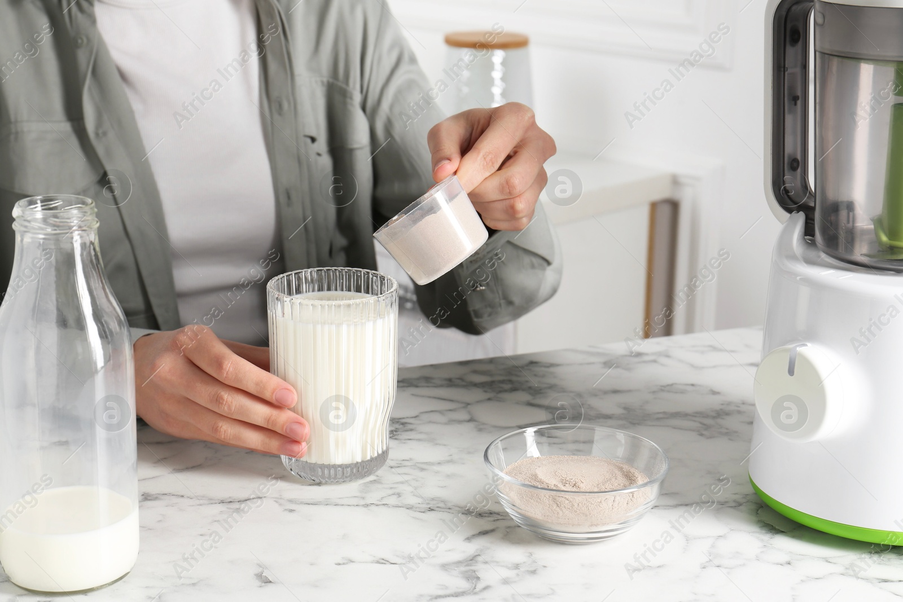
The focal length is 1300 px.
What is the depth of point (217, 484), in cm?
77.5
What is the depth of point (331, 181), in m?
1.157
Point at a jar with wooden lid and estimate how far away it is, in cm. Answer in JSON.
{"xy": [487, 69], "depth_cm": 170.1}
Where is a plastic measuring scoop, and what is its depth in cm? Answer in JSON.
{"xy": [434, 232], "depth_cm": 76.3}
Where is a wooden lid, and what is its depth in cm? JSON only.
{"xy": [487, 40], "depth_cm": 168.1}
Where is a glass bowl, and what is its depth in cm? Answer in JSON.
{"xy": [575, 504], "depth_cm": 70.6}
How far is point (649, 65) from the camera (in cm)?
163.2
